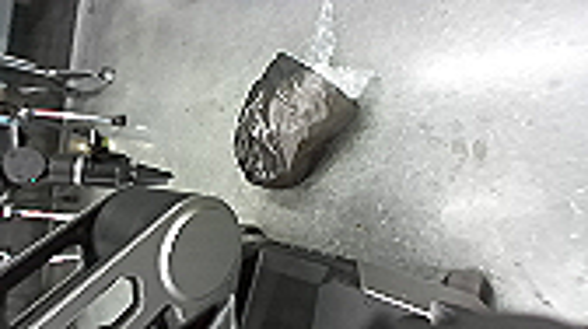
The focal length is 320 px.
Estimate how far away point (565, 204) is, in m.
0.561
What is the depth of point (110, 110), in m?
1.758
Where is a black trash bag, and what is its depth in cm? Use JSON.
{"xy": [299, 110], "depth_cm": 71.5}
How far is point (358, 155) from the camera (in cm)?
81.3
